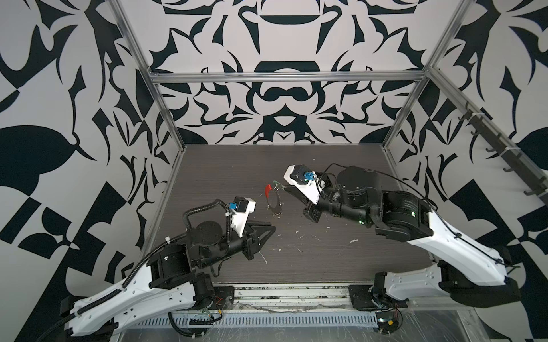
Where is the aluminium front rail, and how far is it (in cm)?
(331, 294), 76.5 cm
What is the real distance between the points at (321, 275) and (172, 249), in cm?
56.0
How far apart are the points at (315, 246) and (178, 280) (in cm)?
56.1
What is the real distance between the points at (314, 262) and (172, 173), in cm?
85.5
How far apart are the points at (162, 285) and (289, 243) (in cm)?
51.9
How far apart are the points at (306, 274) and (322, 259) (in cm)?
8.4
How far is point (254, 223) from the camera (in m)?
0.581
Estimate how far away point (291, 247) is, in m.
0.868
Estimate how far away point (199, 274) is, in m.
0.689
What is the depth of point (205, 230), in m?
0.447
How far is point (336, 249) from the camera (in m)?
0.857
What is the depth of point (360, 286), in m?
0.771
